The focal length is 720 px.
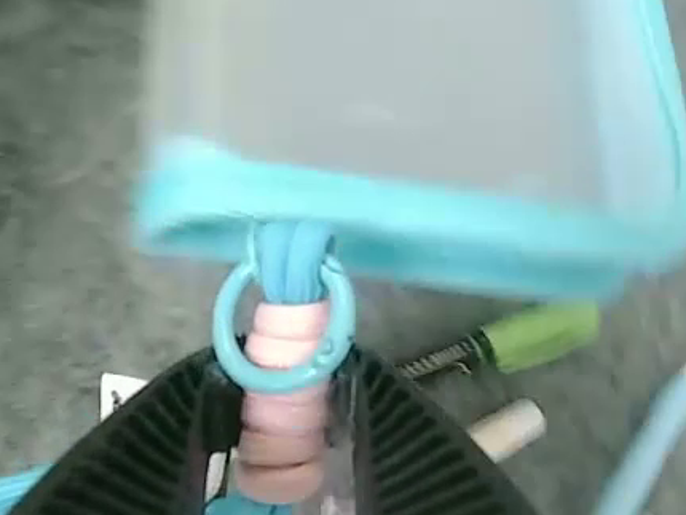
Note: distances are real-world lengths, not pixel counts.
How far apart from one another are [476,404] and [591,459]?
48 millimetres

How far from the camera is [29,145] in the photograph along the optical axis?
21.8cm

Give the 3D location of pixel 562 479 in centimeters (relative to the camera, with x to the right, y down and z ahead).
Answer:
(7.8, 7.8, 25.8)

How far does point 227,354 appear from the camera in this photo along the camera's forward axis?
4.90 inches

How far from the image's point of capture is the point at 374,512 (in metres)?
0.094

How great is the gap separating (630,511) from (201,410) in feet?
0.660

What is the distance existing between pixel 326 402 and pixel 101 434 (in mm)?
41

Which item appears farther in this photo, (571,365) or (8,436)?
(571,365)

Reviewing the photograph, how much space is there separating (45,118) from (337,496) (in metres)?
0.153

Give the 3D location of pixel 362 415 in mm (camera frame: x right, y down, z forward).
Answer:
(3, 25, 114)

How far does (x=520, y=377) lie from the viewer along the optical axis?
0.253 metres

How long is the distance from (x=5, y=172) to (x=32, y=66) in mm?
33

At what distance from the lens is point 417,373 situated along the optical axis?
9.60 inches

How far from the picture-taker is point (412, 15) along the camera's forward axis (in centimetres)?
21.8

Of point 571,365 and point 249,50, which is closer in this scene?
point 249,50

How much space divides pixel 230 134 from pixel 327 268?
3.72 inches

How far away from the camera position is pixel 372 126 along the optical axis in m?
0.212

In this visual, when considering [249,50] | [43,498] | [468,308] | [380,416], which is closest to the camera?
[43,498]

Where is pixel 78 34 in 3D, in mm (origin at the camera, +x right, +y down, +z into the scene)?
(-81, -68, 218)

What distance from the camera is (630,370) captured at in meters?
0.261

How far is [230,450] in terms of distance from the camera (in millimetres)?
129

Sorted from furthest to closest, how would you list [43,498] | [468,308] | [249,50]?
[468,308] > [249,50] > [43,498]
